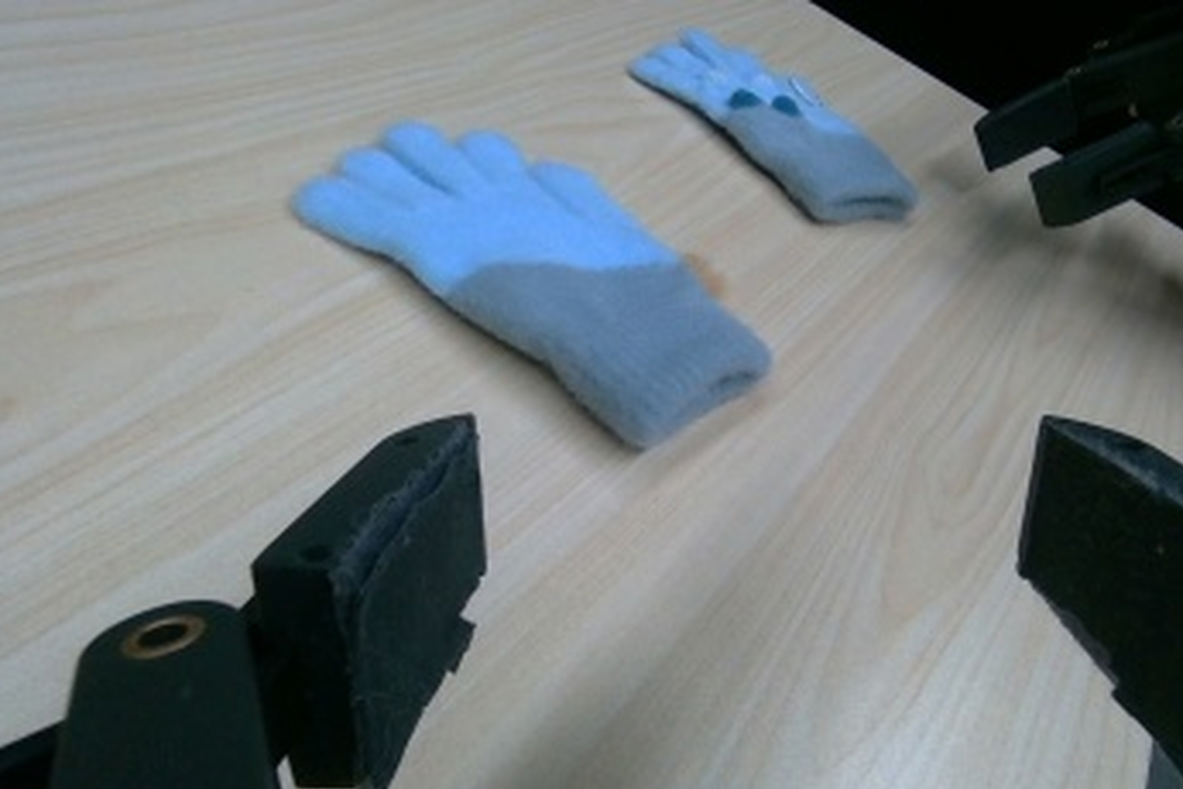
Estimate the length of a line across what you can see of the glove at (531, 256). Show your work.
Real size: about 13.1 cm
Opposite edges: (372, 148), (735, 395)
Apparent size = sqrt((735 - 372)^2 + (395 - 148)^2) = 439 px
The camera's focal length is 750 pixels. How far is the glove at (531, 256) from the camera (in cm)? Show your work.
Depth = focal length * real size / apparent size = 750 * 13.1 / 439 = 22.4 cm
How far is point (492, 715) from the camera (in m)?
0.137
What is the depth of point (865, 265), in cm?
27.9
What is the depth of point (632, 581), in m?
0.164
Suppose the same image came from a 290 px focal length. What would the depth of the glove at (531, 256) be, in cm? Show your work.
Depth = focal length * real size / apparent size = 290 * 13.1 / 439 = 8.7 cm
